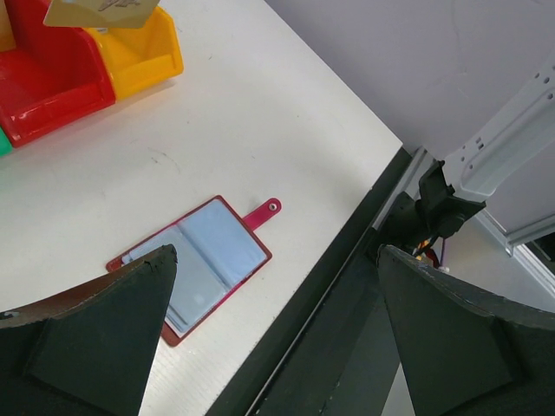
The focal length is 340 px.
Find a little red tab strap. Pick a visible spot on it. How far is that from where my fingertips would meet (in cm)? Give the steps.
Where the fingertips would meet: at (275, 252), depth ~ 14.9 cm
Little red tab strap: at (270, 207), depth ~ 44.0 cm
Forward = object depth - fingertip depth = 44.0 - 14.9 = 29.1 cm
Right of the fingertips ~ -0.9 cm
Down from the fingertips ~ -2.5 cm
Distance = sqrt(forward**2 + right**2 + down**2) = sqrt(29.1**2 + (-0.9)**2 + (-2.5)**2) = 29.2 cm
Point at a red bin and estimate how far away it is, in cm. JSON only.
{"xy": [55, 81], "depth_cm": 38.6}
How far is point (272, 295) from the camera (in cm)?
40.2
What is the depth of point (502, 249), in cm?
74.4
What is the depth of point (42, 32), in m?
0.358
